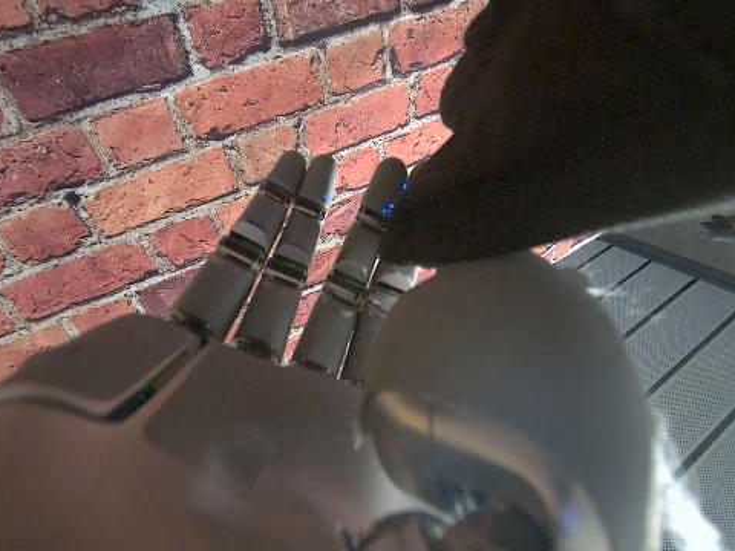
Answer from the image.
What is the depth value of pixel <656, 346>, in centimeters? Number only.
164.6
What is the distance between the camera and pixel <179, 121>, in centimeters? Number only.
41.3
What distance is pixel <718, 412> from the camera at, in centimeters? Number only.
139.8
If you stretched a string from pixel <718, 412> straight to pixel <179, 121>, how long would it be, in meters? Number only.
1.958
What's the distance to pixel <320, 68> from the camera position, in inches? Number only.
18.4
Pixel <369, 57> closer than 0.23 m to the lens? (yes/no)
no
